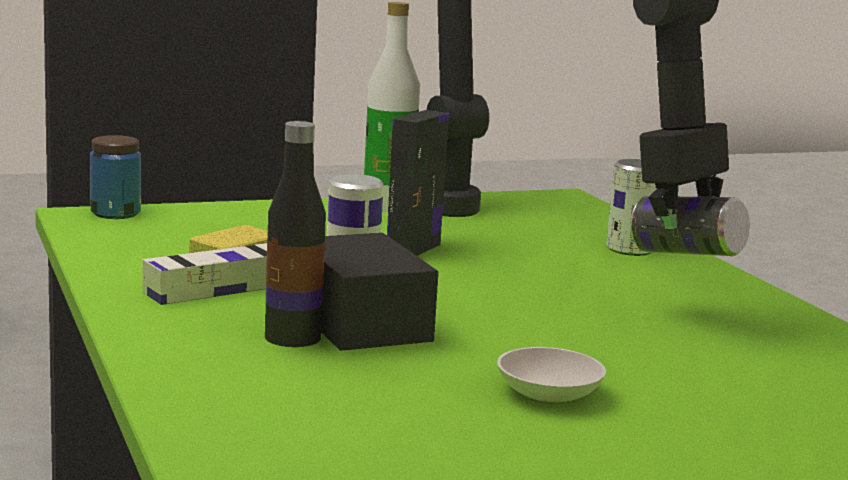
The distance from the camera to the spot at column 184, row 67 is 2.83 m.
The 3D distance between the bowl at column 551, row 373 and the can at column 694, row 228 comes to 0.27 m.
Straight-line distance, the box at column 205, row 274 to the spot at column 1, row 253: 3.46 m.
